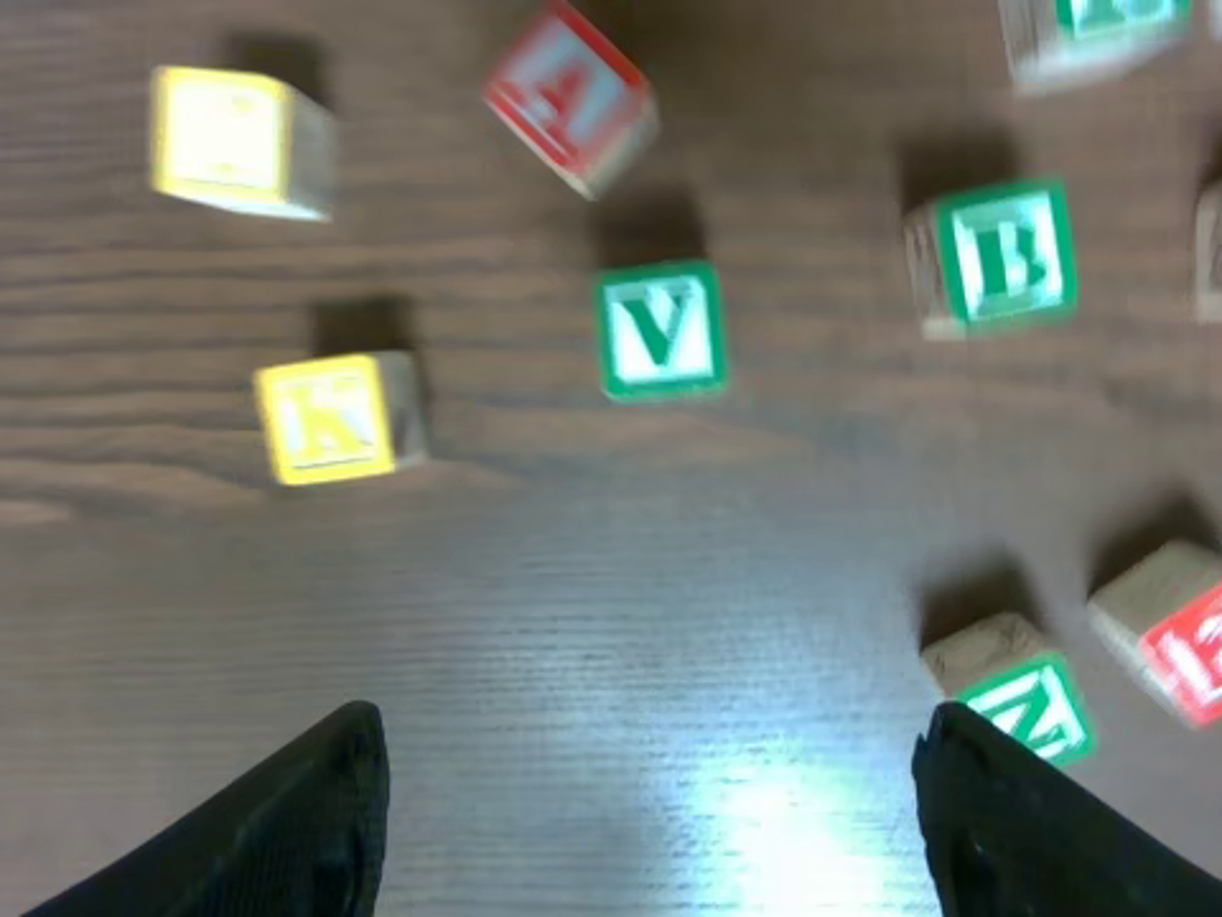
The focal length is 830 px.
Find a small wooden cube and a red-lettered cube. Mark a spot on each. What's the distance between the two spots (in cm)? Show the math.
Small wooden cube: at (342, 416), depth ≈ 20.7 cm
Red-lettered cube: at (568, 90), depth ≈ 19.3 cm
Gap across the image ≈ 9.5 cm
Depth gap = 20.7 − 19.3 = 1.4 cm
Total distance = √(gap across the image² + depth gap²) = √(9.5² + 1.4²) = 9.6 cm
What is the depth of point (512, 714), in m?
0.25
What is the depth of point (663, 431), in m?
0.23
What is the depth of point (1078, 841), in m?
0.06
